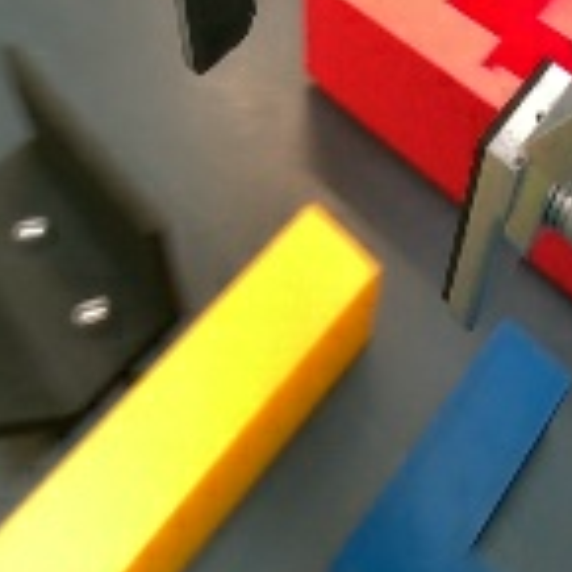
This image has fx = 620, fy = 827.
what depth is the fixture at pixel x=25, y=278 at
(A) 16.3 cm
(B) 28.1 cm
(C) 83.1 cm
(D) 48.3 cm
B
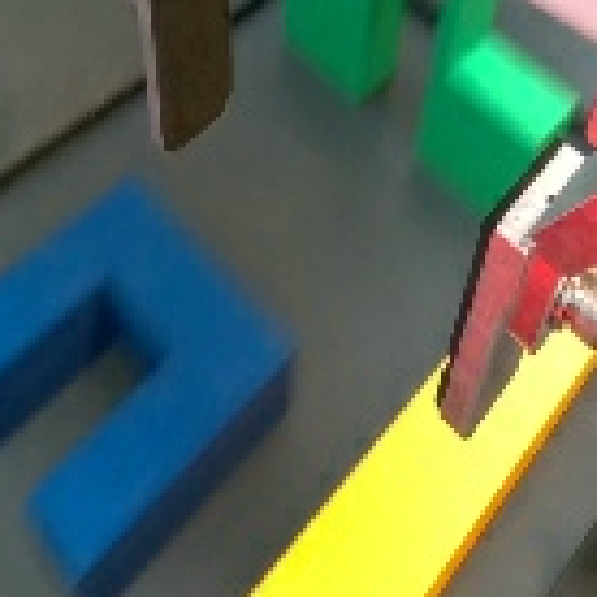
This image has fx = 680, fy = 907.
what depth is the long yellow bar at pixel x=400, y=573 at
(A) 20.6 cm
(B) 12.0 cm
A
